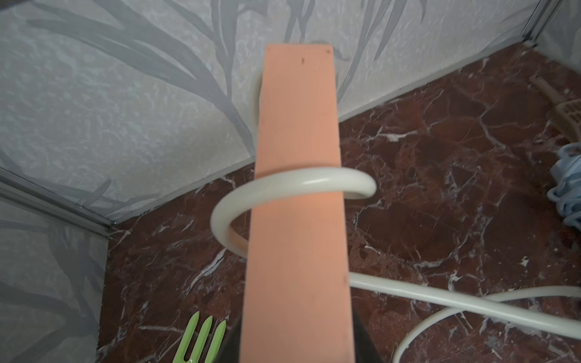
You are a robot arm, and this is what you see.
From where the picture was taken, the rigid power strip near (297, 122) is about 0.09 meters away.
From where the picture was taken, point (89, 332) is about 0.44 meters away.
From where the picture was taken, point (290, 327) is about 0.06 meters away.
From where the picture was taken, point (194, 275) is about 0.43 meters away.
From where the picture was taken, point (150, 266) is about 0.45 meters away.
